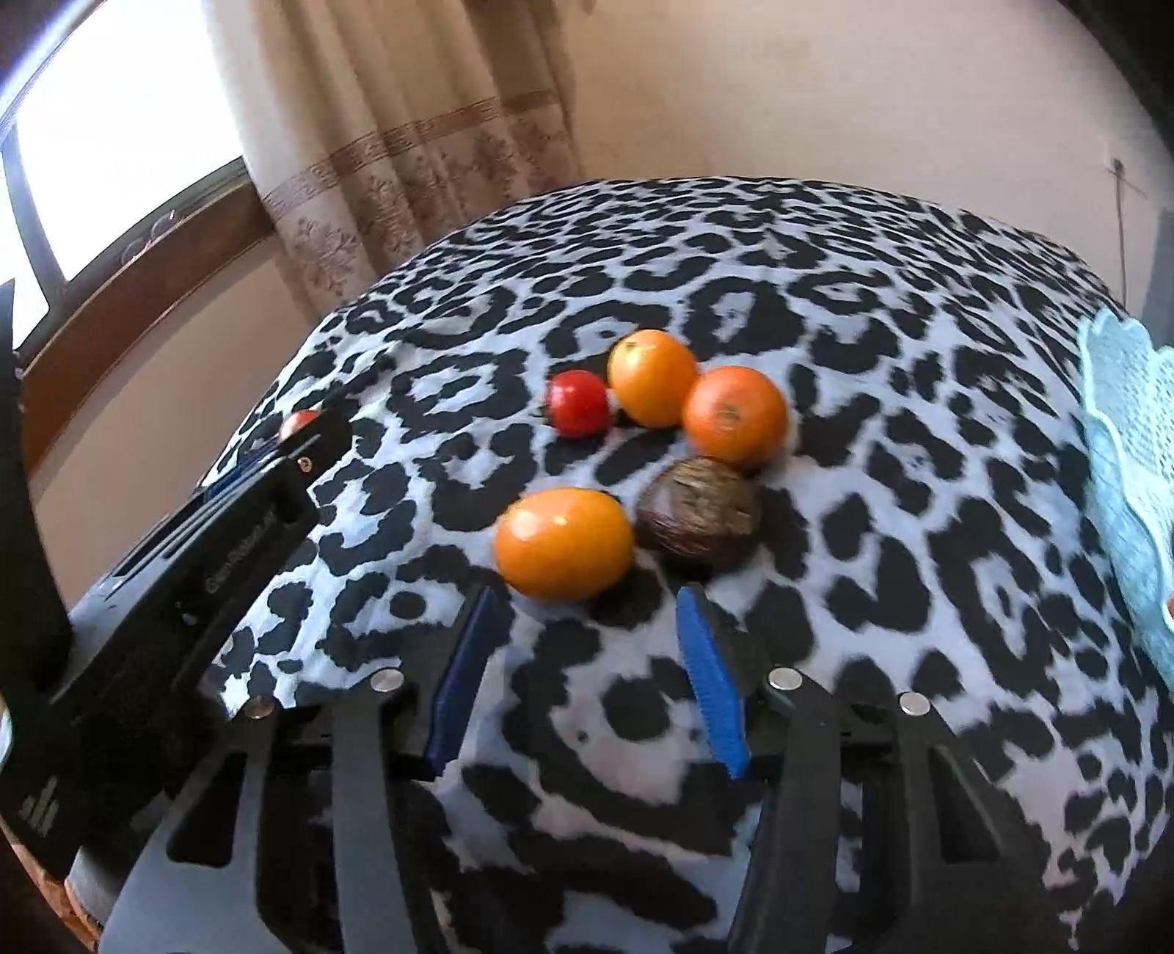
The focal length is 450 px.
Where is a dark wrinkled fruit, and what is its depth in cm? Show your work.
Location: (698, 511)
Opposite edges: (637, 504), (760, 520)
Apparent span = sqrt((760 - 637)^2 + (520 - 504)^2) = 124 px
Real span: about 4.1 cm
Depth = focal length * real span / apparent span = 450 * 4.1 / 124 = 14.9 cm
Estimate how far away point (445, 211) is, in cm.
67.4
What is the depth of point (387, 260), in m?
0.615
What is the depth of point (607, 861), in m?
0.092
